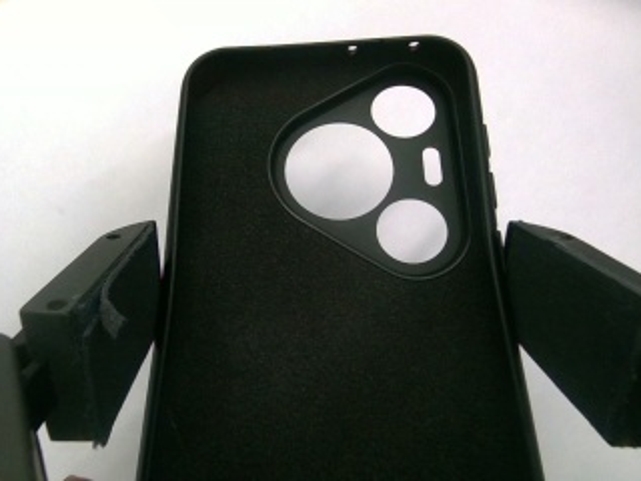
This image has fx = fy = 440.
**How much is the distance from pixel (29,249) to the black phone case at (331,331)? Measure in millimetres. Number only.**
117

**Give an estimate of the distance between pixel (225,219) and pixel (93,419). Measure in millimetres. Number only.**
52

**In this image, which is closer: the black phone case at (331,331) or pixel (93,419)?**
pixel (93,419)

**Give the depth of pixel (29,249) relative to the camera. Measure in millimetres. Number only.**
144

**What's the camera's distance to pixel (225,219)? Measure in millimetres. Number only.**
103

**is pixel (83,393) closer than 100mm to the camera
Return a boolean.**
true

**Please determine how far apart pixel (249,445) and pixel (83,393) are. Measure in millimetres. Number only.**
36

**Which is at a greater distance from the camera, pixel (39,141) or pixel (203,131)?**
pixel (39,141)

